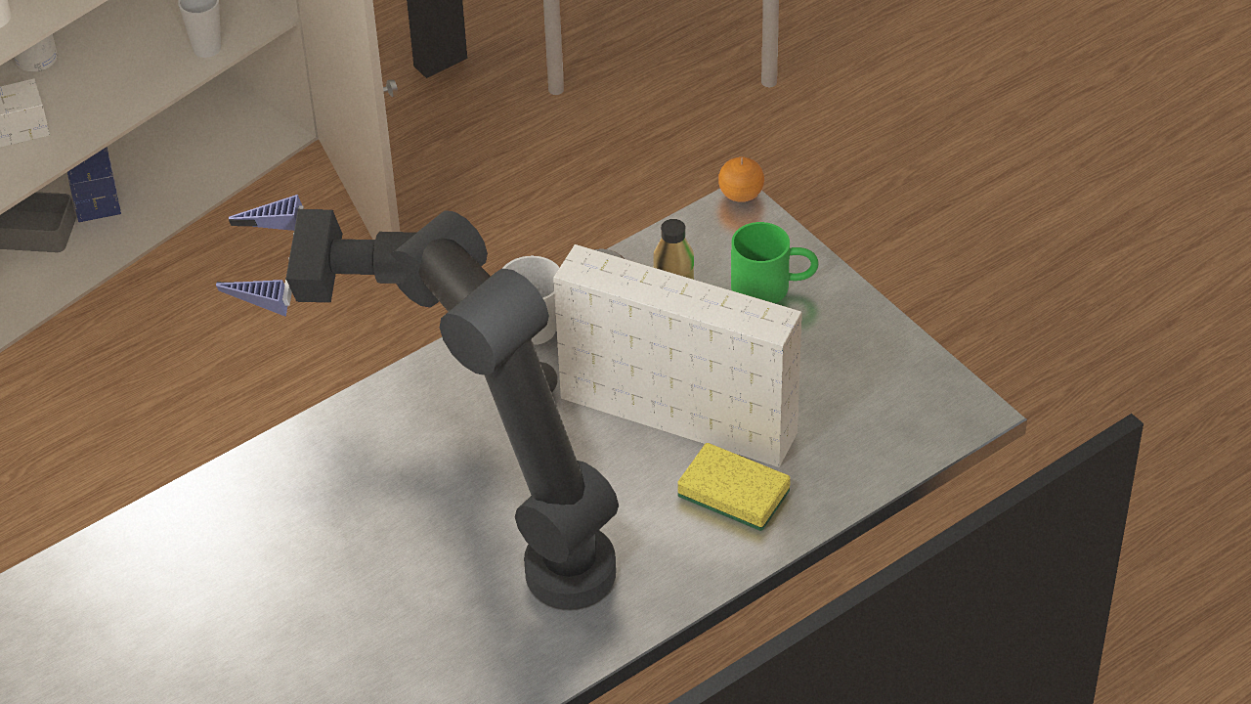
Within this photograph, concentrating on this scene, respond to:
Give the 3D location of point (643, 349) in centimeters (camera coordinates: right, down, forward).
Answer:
(2.1, -0.3, 308.6)

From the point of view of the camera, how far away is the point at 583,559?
2.97 meters

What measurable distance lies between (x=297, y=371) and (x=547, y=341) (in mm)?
1054

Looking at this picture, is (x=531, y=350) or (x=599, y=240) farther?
(x=599, y=240)

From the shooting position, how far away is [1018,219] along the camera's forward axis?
444.6 cm

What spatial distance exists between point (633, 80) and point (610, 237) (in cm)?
40.2

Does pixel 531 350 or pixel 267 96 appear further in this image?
pixel 267 96

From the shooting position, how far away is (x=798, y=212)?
447.0cm

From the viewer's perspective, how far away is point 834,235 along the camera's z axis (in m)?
4.43

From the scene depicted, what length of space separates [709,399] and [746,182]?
1.371 feet

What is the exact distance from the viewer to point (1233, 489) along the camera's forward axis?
4029mm

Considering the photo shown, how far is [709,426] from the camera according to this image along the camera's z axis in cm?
313.4

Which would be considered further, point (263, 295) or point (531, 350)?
point (263, 295)

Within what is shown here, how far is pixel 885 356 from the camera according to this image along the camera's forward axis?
325.3cm

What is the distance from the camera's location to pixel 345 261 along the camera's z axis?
10.122 ft

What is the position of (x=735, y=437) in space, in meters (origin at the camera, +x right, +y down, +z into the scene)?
(0.130, 0.101, 3.127)

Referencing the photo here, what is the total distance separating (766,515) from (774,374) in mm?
170
